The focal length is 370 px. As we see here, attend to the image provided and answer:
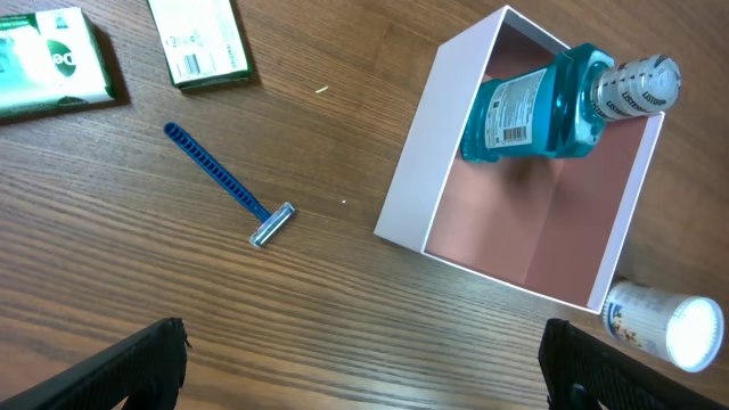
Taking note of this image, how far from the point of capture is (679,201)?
0.478m

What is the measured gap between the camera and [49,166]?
0.845 feet

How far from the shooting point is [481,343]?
389 mm

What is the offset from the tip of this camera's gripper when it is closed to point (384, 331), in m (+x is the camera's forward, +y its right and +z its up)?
(0.256, 0.019, -0.086)

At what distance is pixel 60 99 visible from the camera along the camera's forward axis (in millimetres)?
239

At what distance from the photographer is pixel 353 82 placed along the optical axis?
32.5cm

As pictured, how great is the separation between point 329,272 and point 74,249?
0.193m

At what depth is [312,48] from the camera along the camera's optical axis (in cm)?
31.2

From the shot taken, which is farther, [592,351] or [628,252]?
[628,252]

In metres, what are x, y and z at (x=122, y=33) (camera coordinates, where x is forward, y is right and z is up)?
(0.266, -0.177, 0.126)

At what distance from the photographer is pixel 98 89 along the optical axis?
0.800ft

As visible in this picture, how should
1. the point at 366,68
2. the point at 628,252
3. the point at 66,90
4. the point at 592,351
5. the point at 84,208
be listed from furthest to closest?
the point at 628,252 → the point at 366,68 → the point at 84,208 → the point at 66,90 → the point at 592,351

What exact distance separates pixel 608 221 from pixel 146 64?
0.408m

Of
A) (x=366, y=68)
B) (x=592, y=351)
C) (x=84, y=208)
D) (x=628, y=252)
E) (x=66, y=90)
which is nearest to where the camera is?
(x=592, y=351)

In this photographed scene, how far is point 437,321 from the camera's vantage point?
370 mm

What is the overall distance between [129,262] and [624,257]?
0.529 meters

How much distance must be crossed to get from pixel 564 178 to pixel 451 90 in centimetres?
19.5

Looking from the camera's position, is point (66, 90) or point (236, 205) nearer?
point (66, 90)

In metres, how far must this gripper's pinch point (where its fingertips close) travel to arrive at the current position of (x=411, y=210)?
0.200

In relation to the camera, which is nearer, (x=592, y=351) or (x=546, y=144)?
(x=592, y=351)

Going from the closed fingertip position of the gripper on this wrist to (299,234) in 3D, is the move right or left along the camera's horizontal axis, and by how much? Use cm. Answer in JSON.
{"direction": "left", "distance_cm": 5.6}

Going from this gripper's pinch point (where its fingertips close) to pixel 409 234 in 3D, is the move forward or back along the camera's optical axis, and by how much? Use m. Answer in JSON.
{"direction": "forward", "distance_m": 0.186}

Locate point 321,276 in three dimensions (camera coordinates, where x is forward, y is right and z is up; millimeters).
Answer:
(328, -38, -62)

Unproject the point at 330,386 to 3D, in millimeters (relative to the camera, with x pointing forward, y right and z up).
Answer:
(337, -31, -165)

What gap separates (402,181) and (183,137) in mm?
178

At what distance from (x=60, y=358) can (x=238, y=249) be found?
14.5 centimetres

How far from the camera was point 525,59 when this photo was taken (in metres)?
0.318
